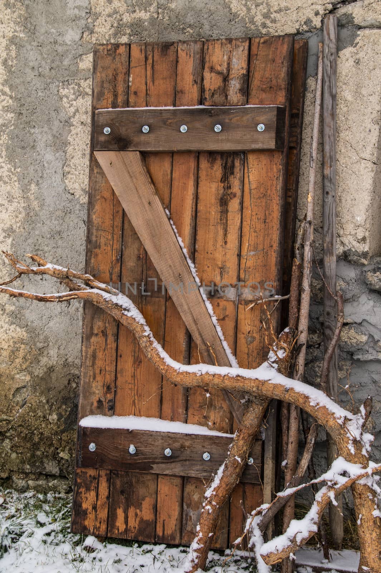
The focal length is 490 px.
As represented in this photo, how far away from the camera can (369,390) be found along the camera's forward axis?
2.10 m

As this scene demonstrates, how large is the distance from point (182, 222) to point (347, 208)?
704mm

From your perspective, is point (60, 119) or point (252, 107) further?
point (60, 119)

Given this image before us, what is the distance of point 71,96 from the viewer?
238 cm

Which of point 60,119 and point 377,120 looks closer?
point 377,120

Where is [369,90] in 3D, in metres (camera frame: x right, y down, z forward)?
(0.74, -0.81, 2.02)

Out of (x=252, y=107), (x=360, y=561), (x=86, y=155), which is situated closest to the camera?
(x=360, y=561)

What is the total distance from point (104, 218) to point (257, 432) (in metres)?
1.10

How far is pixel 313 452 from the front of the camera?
2145 millimetres

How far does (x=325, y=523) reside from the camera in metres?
2.08

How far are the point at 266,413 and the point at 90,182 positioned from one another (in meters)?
1.24

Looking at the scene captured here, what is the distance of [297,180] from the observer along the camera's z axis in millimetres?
2057

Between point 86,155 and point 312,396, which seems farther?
point 86,155

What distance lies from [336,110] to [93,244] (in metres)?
1.17

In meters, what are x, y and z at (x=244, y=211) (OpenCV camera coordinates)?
(0.22, -0.31, 1.98)

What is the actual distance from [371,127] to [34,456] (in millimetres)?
2194

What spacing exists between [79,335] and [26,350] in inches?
11.7

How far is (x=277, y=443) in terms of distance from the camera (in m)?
2.01

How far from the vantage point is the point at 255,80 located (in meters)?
1.96

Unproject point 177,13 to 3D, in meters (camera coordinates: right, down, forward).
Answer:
(-0.06, -1.25, 2.23)

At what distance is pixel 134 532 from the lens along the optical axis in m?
2.08

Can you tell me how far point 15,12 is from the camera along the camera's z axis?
7.88ft

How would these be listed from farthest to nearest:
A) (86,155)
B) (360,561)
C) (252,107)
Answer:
(86,155)
(252,107)
(360,561)
